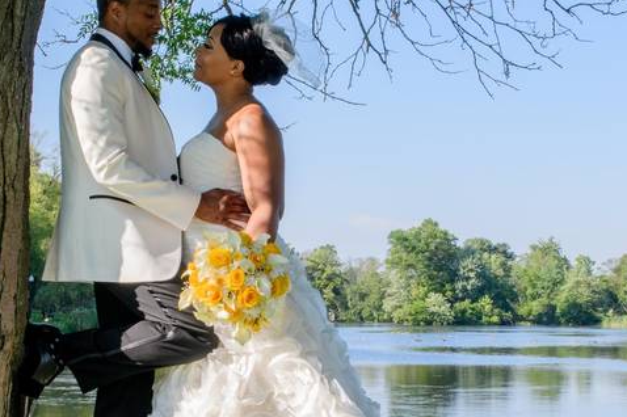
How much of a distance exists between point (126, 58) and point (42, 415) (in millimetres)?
16417

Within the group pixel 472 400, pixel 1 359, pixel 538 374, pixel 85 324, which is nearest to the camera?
pixel 1 359

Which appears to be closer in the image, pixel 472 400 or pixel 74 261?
pixel 74 261

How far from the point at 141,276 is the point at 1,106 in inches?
30.3

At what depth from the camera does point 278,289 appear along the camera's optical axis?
12.4 ft

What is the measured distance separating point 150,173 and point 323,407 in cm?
105

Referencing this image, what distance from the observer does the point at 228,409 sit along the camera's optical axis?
373 centimetres

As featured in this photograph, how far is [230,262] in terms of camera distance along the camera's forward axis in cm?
372

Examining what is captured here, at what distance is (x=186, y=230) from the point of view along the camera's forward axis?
3.95 meters

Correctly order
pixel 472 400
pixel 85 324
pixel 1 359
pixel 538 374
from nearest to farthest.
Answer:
pixel 1 359 < pixel 472 400 < pixel 538 374 < pixel 85 324

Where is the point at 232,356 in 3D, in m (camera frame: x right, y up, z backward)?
(-0.29, -0.53, -3.83)

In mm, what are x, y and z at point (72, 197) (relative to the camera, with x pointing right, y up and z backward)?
(-895, 41, -3946)

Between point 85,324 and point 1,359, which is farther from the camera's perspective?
point 85,324

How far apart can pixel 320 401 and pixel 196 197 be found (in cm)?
87

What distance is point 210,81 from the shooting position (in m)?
4.18

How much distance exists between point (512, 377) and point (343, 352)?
26.3 m

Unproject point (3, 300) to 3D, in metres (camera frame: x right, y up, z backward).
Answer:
(-1.09, -0.32, -3.71)

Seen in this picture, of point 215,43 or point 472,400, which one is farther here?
point 472,400

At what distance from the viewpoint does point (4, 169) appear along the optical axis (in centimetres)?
370

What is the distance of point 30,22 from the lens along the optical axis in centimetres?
379

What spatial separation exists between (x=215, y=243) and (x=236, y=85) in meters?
0.70

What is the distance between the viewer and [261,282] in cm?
373

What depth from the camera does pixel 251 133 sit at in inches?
156
